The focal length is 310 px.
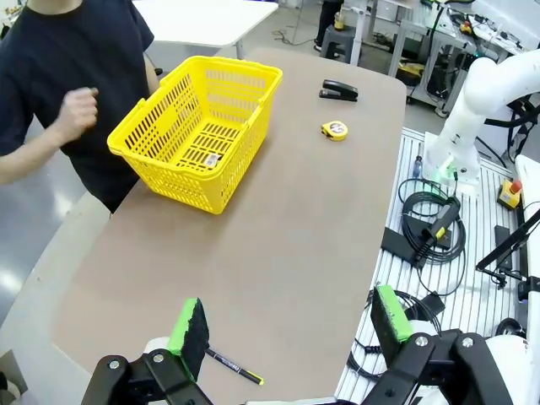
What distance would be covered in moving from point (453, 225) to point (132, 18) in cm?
108.4

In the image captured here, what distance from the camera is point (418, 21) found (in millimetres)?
1770

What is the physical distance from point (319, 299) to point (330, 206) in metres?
0.22

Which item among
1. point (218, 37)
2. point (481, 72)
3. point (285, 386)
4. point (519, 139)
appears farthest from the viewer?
point (519, 139)

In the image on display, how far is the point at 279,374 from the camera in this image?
1.597ft

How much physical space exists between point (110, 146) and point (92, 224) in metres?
1.45

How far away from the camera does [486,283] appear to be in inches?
27.68

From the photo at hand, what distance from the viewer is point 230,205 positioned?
2.239ft

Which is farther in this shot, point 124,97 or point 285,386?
point 124,97

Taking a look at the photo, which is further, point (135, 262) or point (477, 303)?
point (477, 303)

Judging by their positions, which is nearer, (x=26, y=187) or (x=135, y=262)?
(x=135, y=262)

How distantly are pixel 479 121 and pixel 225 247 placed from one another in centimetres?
76.8

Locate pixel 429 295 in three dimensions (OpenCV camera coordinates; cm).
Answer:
(41.6, 23.8, 69.3)

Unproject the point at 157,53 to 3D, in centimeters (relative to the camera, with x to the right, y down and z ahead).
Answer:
(-105.8, -143.2, 253.4)

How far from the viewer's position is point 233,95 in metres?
0.75

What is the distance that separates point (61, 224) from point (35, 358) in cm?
89.4

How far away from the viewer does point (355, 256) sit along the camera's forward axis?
2.009ft

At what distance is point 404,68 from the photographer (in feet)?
7.10

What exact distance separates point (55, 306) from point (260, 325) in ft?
4.96

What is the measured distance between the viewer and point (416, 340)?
0.285 feet

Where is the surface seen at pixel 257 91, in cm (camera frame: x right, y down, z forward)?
(-2.6, -27.5, 71.2)

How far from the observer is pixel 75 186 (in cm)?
189.3

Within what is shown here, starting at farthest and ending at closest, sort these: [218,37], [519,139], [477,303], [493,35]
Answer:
[519,139] > [493,35] > [218,37] > [477,303]
